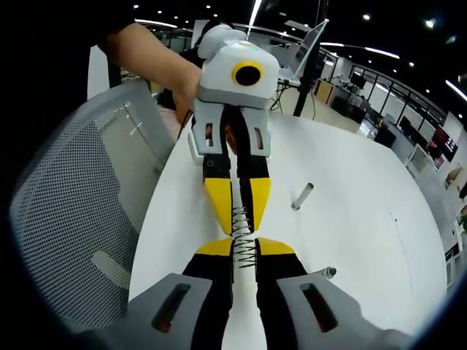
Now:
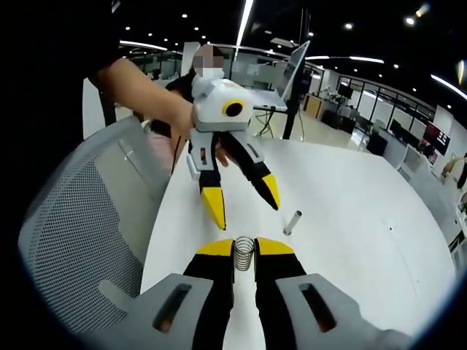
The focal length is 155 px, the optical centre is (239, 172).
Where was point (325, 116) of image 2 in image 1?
[335, 102]
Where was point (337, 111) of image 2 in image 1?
[348, 99]
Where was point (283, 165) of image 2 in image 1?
[293, 142]
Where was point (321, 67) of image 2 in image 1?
[335, 54]
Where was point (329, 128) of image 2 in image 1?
[339, 115]
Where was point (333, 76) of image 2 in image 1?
[346, 64]
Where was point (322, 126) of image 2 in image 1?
[331, 112]
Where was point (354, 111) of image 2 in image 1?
[365, 101]
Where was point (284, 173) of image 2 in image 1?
[293, 151]
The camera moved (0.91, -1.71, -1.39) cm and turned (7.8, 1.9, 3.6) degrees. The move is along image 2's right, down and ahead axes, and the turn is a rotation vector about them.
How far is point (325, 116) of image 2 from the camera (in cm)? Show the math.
In image 1: (335, 102)
Lens distortion: too large to triangulate
Depth by eye ≈ 427.7 cm
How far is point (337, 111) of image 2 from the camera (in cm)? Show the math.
In image 1: (348, 99)
Lens distortion: too large to triangulate
Depth by eye ≈ 405.5 cm
